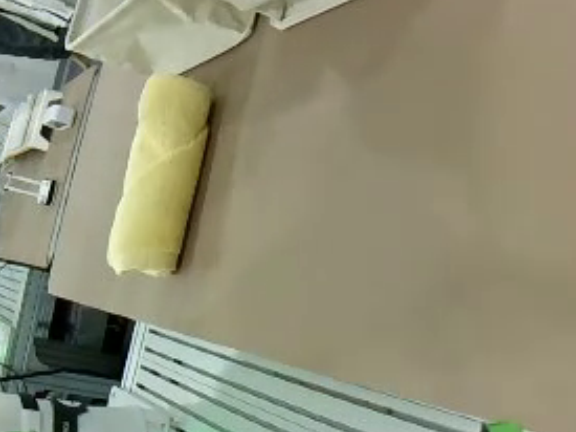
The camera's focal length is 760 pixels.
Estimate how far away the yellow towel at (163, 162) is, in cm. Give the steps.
Real span: about 21.2 cm
Opposite edges: (139, 272), (183, 77)
Apparent span = sqrt((183 - 139)^2 + (272 - 77)^2) = 200 px
Distance from the camera = focal length * real span / apparent span = 760 * 21.2 / 200 = 80.6 cm
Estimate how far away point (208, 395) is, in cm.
98.2
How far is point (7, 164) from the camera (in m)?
2.546
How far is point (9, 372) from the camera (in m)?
2.003
